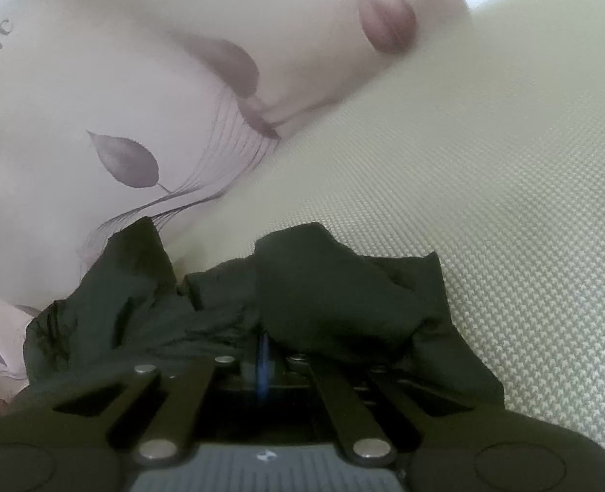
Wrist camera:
Query: between the point at (153, 377) and the point at (174, 189) which is further from camera
Tell me briefly.
Result: It's the point at (174, 189).
Query: between the point at (527, 470) and the point at (286, 120) which is further from camera
Tell me briefly.
Result: It's the point at (286, 120).
Query: Is the point at (26, 265) less than 80 centimeters away from where the picture was taken? True or false?
Result: True.
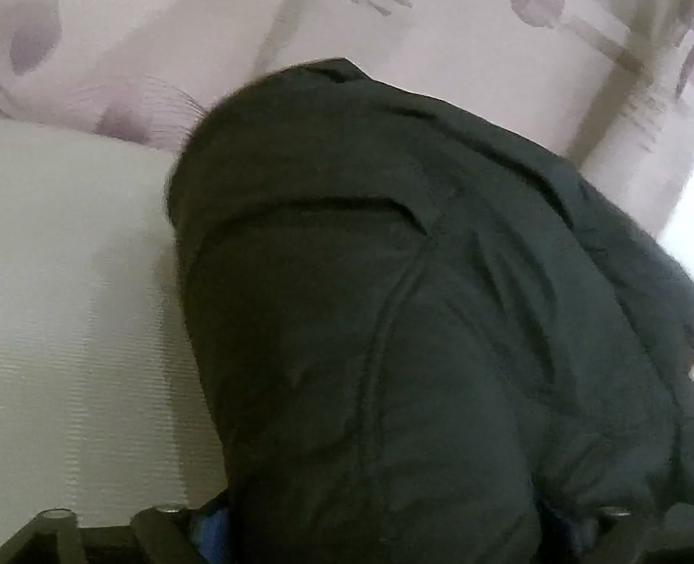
Query: between the point at (67, 368) and the point at (245, 63) which is further from camera
Tell me briefly.
Result: It's the point at (245, 63).
Query: between the point at (54, 195) and the point at (470, 38) which is further from camera
Tell me briefly.
Result: It's the point at (470, 38).
Query: Is the point at (171, 154) less than 30 centimeters away from where the picture was taken? True or false?
Result: False.
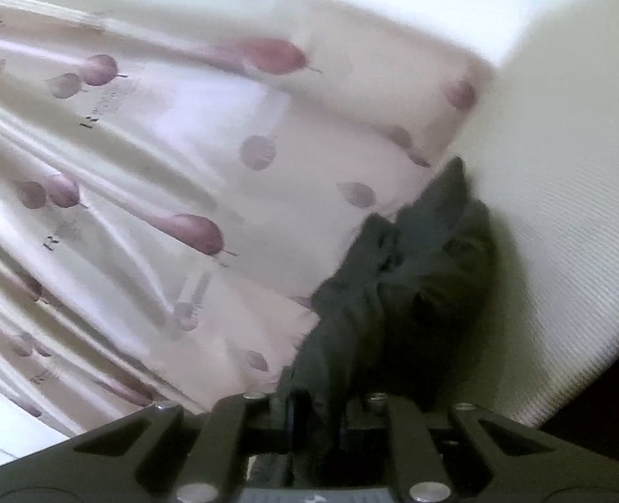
Query: between the point at (298, 55) and the point at (109, 277) which is further from camera
Tell me briefly.
Result: It's the point at (109, 277).
Query: between the point at (252, 269) and the point at (429, 93) which is further from camera
Tell me briefly.
Result: It's the point at (252, 269).
Query: Is the point at (244, 241) less than 100 centimeters away from where the picture was taken? True or false?
Result: True.
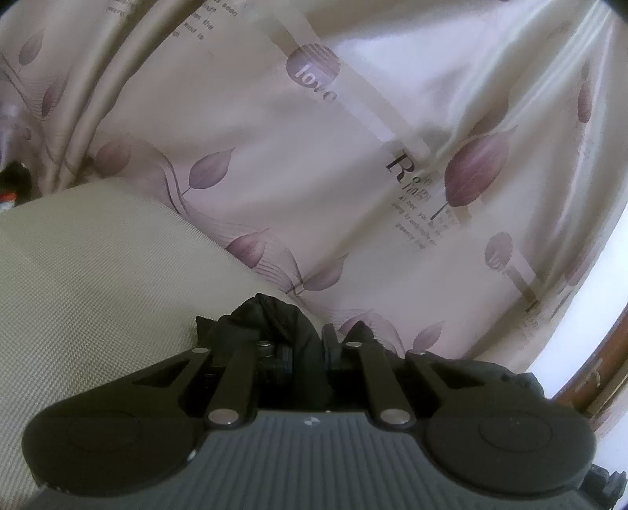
Query: between the point at (523, 214) and the point at (327, 492) which is further from camera
Tell me briefly.
Result: It's the point at (523, 214).
Query: between the point at (106, 233) and the point at (291, 262) which is further from camera
Tell me briefly.
Result: It's the point at (291, 262).
Query: Is the point at (348, 40) less than 90 centimeters away from where the picture was taken? True or false?
Result: True.
